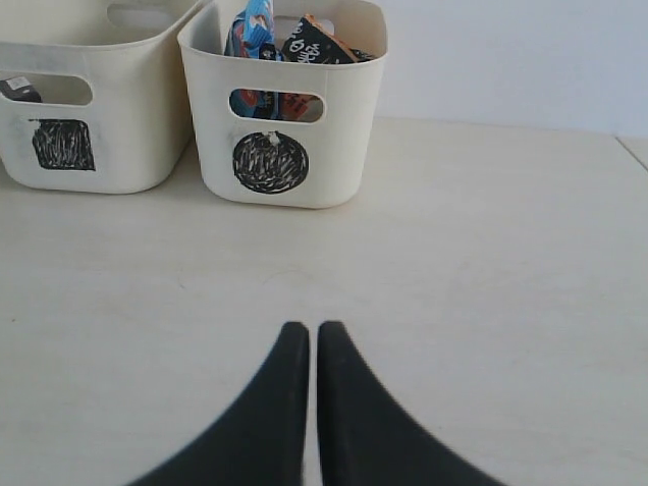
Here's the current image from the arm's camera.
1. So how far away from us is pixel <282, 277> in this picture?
Roughly 15.8 in
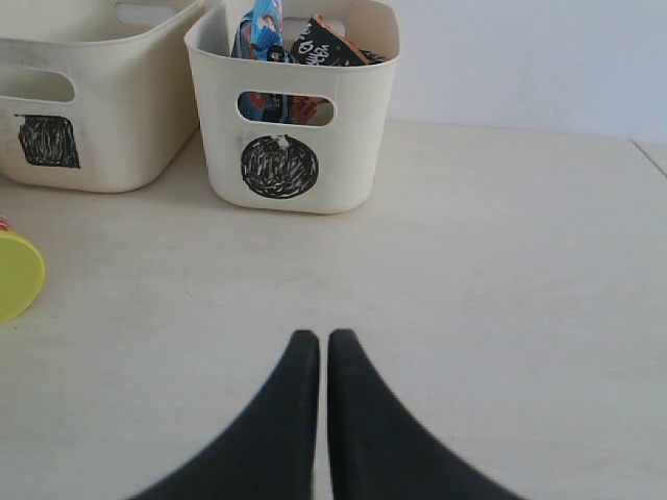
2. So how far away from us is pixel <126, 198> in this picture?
Roughly 19.0 in
